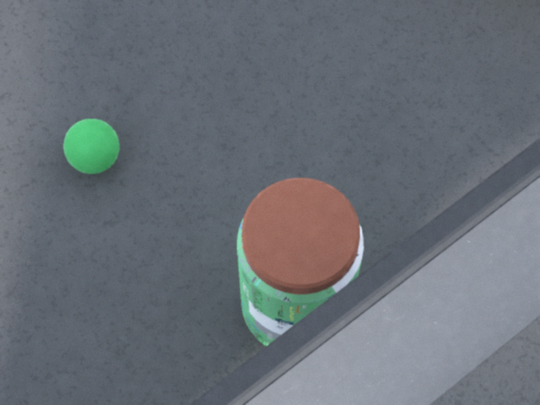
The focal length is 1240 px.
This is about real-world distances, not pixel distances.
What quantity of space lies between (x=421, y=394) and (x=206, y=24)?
1.378 feet

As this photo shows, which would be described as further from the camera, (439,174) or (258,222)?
(439,174)

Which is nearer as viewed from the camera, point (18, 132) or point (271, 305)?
point (271, 305)

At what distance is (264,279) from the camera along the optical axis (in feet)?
2.413

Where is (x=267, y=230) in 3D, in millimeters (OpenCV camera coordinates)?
(-2, 17, 740)

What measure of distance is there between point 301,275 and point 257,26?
11.43 inches

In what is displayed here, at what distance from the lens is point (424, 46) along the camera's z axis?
3.112ft

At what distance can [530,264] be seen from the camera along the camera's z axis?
534 mm

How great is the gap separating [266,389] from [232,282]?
50.2 centimetres

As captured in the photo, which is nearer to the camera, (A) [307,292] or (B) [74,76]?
(A) [307,292]

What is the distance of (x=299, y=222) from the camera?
74.2cm

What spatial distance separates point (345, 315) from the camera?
14.69 inches

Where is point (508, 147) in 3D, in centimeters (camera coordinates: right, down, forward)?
(17.6, -4.1, 91.6)

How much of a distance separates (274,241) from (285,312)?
52mm

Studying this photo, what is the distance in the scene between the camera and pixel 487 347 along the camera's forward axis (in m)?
0.662

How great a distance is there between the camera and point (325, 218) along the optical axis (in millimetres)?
743

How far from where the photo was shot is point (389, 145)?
3.007 ft
